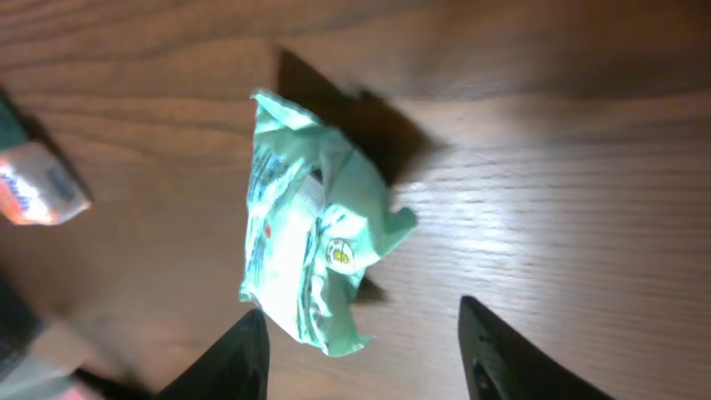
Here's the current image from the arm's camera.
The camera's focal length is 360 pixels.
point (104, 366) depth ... 53.8cm
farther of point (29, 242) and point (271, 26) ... point (29, 242)
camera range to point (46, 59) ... 19.6cm
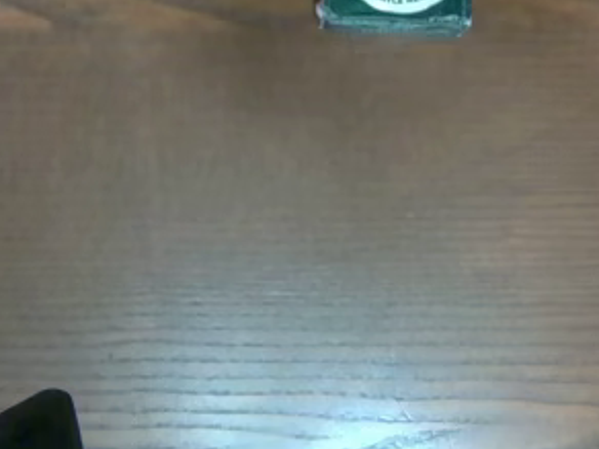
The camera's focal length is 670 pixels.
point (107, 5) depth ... 29.2cm
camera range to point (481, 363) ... 29.8cm
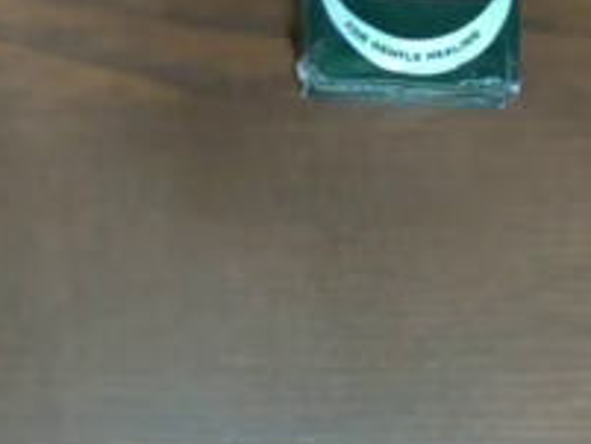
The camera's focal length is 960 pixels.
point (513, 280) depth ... 29.4cm
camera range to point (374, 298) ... 29.4cm
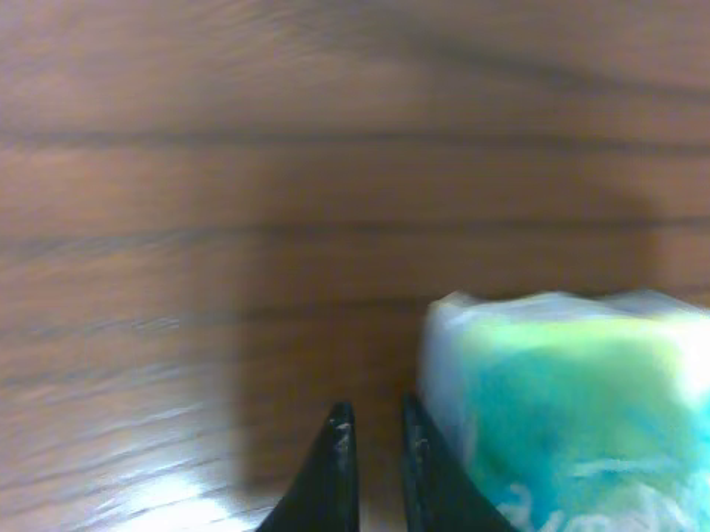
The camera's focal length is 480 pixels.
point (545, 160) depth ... 10.4cm
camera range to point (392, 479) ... 10.3cm
